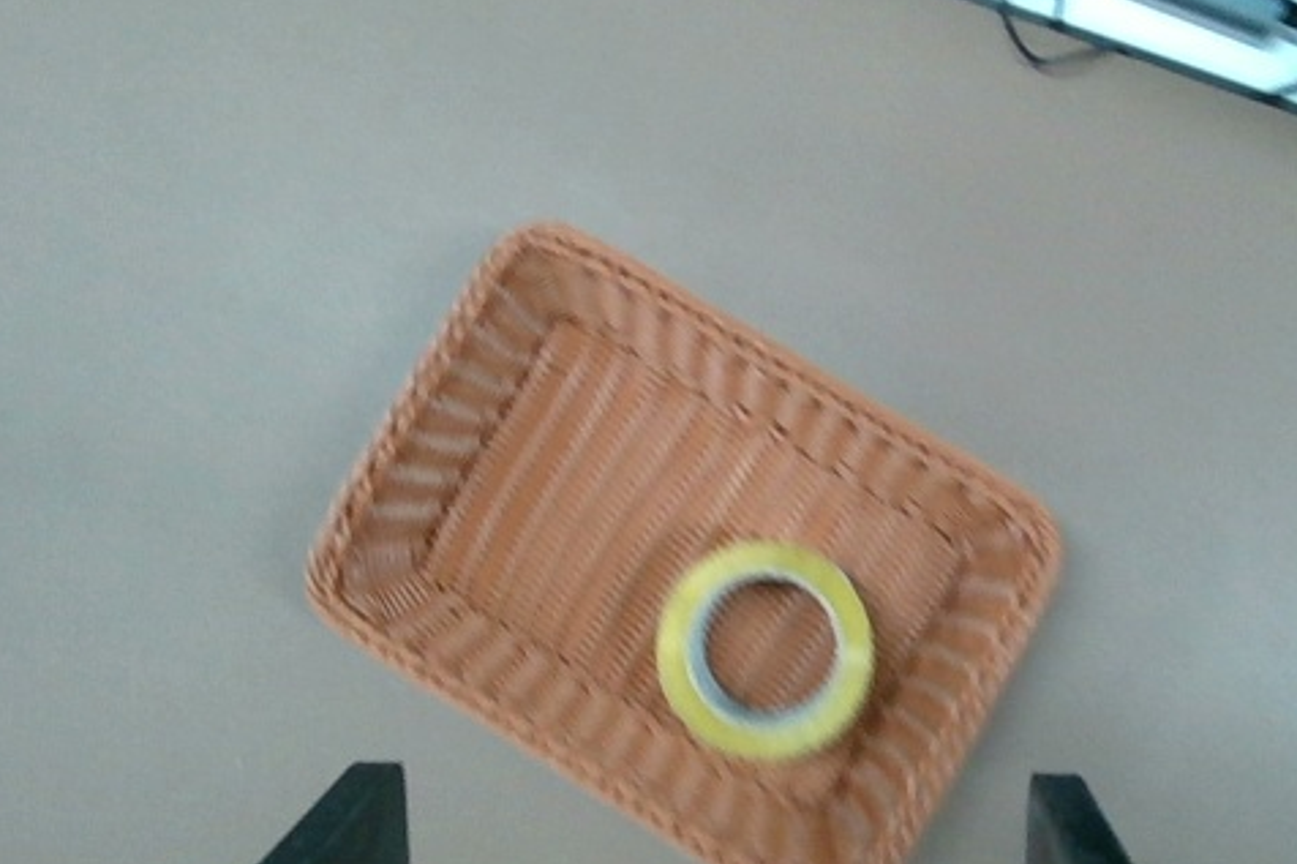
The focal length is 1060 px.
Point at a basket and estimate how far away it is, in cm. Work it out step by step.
Location: (453, 451)
Opposite edges: (401, 396), (974, 744)
Size in pixels = √((974 − 401)² + (744 − 396)²) = 670 px
Real size ≈ 35.0 cm
Distance from the camera = focal length × real size / size in pixels = 1060 × 35.0 / 670 = 55.4 cm
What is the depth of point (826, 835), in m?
0.575
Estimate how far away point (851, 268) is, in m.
0.618
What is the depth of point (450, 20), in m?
0.636
